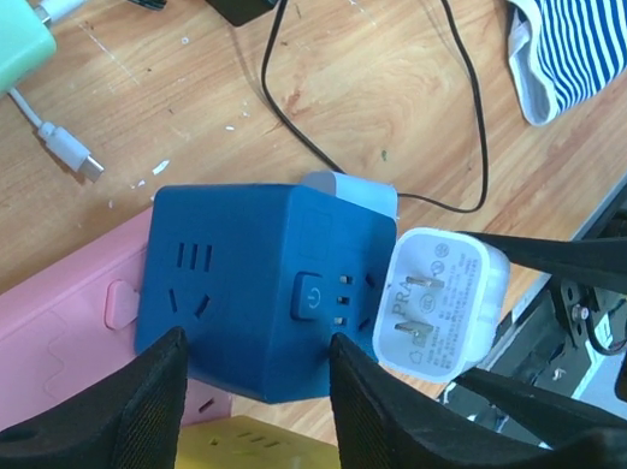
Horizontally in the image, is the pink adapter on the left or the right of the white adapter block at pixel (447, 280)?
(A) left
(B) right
A
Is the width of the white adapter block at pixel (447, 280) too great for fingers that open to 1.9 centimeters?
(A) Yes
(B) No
A
